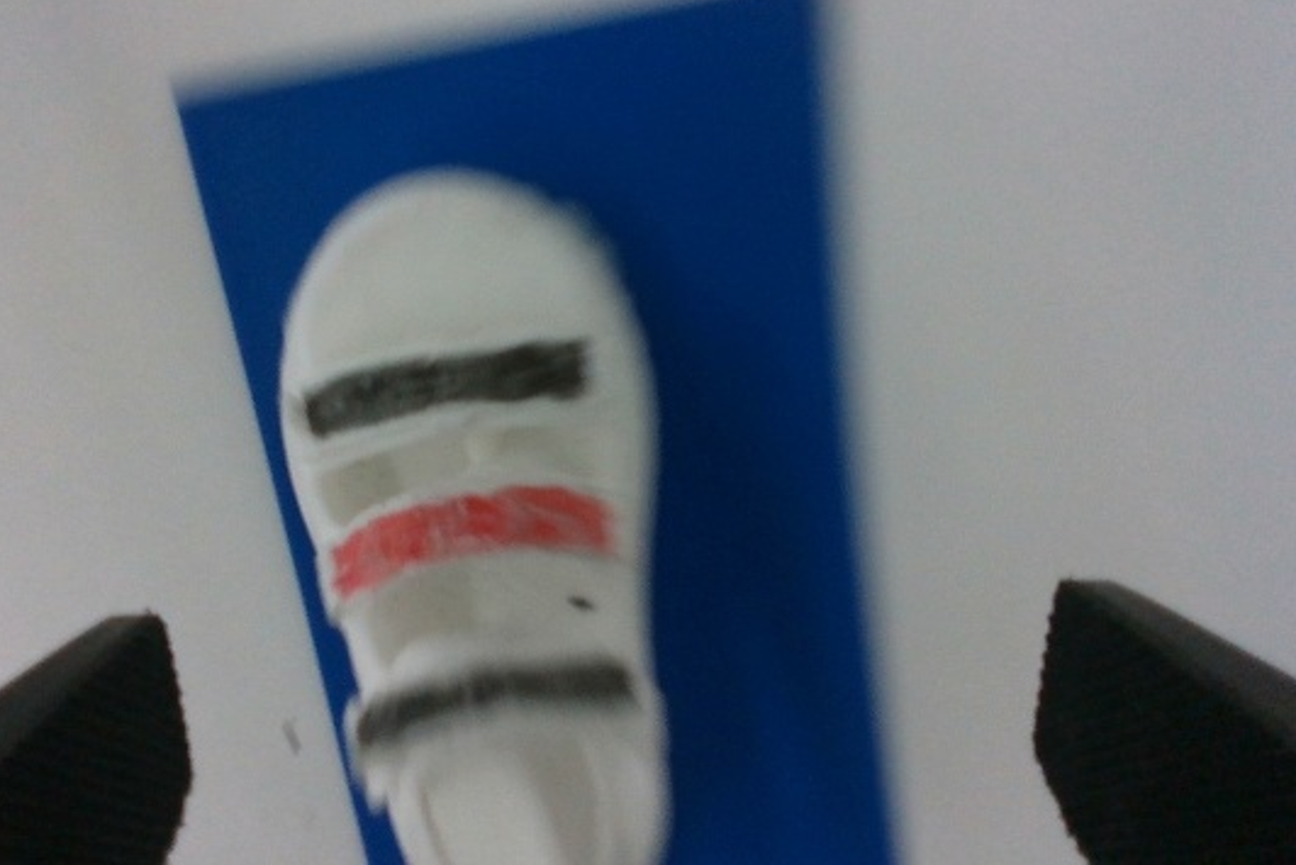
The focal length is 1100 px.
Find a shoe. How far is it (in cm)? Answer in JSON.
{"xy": [466, 476], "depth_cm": 19.1}
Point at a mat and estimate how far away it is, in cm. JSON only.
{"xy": [773, 354], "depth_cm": 21.2}
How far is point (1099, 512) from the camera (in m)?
0.221
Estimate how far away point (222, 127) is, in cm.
20.4
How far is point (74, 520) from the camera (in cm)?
21.7
